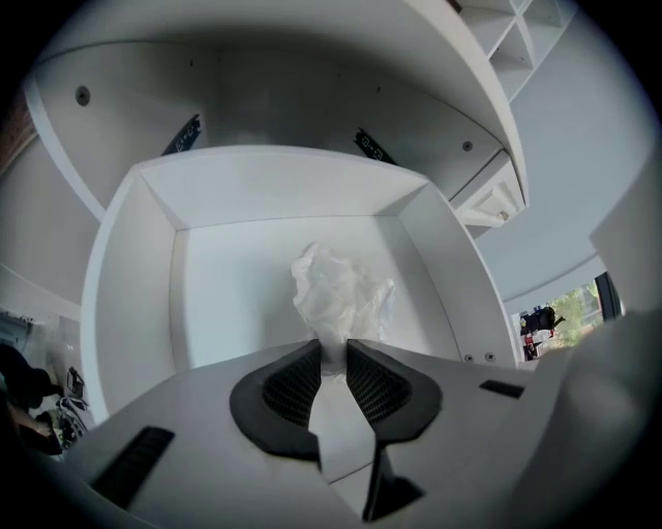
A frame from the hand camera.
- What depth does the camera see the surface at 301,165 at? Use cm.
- Roughly 15cm.
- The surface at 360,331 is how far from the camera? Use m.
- Roughly 0.11m.
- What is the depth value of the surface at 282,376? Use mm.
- Roughly 62mm.
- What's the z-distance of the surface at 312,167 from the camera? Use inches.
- Roughly 6in.
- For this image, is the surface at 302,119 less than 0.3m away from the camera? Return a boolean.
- False
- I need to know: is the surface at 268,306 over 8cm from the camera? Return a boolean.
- True
